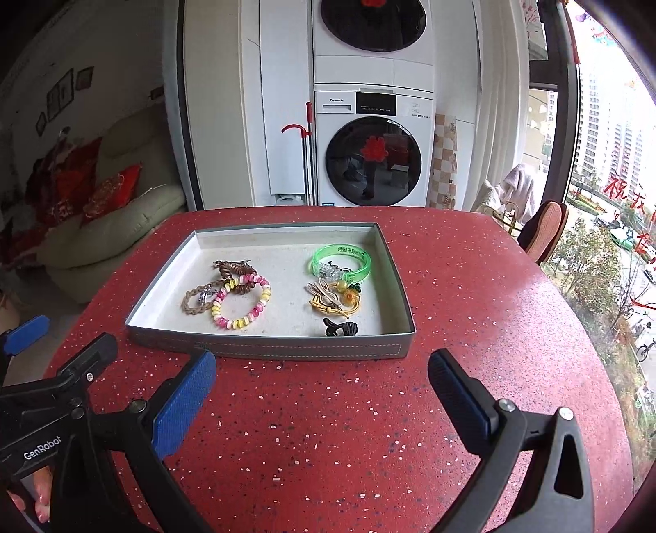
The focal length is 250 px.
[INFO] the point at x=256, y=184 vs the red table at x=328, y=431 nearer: red table at x=328, y=431
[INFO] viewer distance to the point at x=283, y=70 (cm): 91
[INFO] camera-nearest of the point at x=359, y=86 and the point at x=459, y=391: point at x=459, y=391
